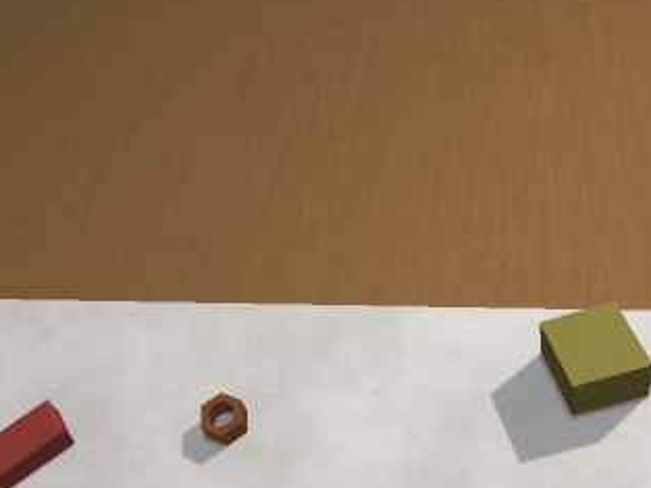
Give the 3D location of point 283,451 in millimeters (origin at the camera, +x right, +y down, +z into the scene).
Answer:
(-19, 91, 367)

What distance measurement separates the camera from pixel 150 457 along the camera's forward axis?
0.377m

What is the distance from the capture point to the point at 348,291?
1.583m

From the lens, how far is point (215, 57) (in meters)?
2.156

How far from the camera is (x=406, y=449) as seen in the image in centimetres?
35.7

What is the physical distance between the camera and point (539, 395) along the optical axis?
1.187ft

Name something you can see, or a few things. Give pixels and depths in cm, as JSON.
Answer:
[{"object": "block", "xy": [595, 358], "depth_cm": 34.2}, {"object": "nut", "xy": [217, 410], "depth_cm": 38.1}]

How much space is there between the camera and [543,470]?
341 millimetres

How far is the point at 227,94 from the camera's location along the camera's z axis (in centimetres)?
204.4

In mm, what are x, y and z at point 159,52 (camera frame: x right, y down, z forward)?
(-458, -527, 2229)

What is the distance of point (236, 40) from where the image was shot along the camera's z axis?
85.90 inches
